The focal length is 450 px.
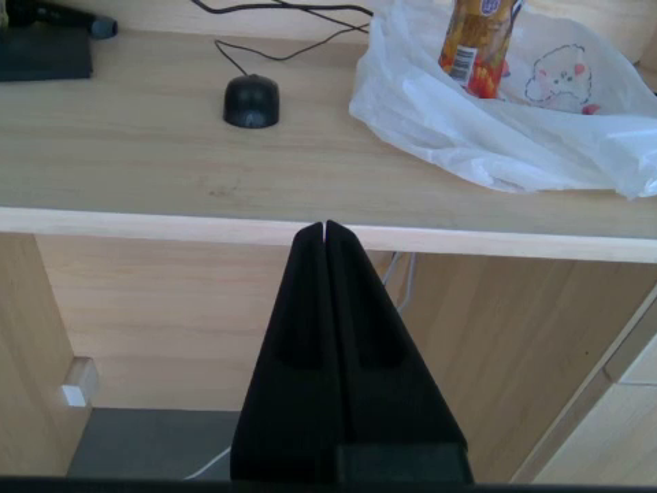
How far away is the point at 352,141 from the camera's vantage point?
392 mm

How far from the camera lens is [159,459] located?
102.4 cm

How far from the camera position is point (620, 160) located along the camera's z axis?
28.2 cm

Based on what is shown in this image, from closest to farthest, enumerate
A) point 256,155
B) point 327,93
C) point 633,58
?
point 256,155 → point 327,93 → point 633,58

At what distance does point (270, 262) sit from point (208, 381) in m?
0.415

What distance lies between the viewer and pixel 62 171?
30.8 centimetres

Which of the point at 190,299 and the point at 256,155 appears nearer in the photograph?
the point at 256,155

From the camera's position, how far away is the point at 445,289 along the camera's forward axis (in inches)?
27.99

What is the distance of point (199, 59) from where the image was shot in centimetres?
52.3

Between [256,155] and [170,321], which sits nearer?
[256,155]

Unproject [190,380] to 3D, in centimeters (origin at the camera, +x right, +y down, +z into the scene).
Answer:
(-34.6, 33.3, 107.1)

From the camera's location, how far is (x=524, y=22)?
1.654 feet

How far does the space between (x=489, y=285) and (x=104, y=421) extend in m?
0.982

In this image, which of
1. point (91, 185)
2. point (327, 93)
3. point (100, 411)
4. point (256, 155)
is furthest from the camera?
point (100, 411)

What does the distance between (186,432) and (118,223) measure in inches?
37.49

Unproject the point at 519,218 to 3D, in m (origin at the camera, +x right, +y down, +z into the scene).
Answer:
(0.132, -0.019, 0.326)

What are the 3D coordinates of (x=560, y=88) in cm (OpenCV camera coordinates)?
(24.1, -16.5, 49.2)

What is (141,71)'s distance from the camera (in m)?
0.474

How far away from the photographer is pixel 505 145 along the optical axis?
32.8 centimetres

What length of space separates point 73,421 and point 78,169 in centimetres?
91.4

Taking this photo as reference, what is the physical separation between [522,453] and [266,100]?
0.475m

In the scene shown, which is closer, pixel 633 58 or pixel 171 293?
pixel 633 58

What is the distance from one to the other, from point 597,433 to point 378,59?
0.405 metres
